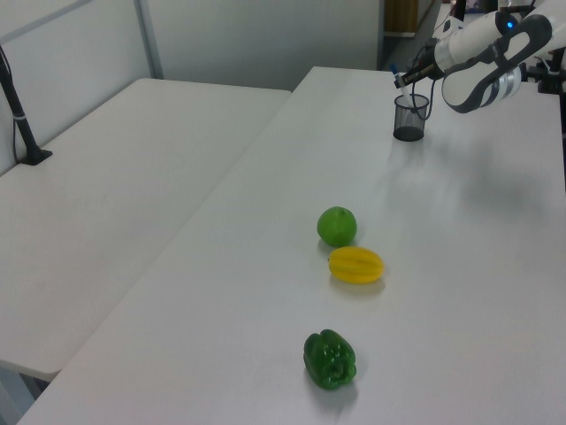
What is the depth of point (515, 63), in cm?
100.7
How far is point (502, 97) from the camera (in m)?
1.148
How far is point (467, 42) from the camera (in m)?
1.142
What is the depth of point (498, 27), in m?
1.082
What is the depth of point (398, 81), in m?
1.391
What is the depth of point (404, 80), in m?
1.311
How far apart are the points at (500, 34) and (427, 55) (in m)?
0.209
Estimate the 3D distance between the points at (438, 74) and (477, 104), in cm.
19.9
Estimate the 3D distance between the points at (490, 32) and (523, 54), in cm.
13.2
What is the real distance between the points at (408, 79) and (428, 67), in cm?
5.9
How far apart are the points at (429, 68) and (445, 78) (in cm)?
15.2
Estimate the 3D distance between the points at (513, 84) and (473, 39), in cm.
12.7
